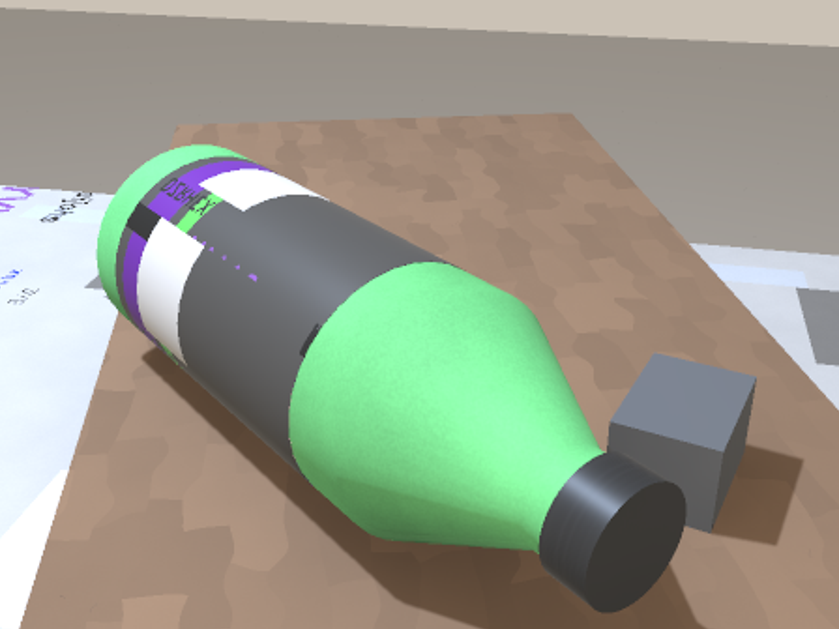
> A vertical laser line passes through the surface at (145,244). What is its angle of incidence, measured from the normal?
60 degrees
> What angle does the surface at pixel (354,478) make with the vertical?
2 degrees
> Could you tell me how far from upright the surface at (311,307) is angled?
51 degrees
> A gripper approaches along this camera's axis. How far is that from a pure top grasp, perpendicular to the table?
63 degrees
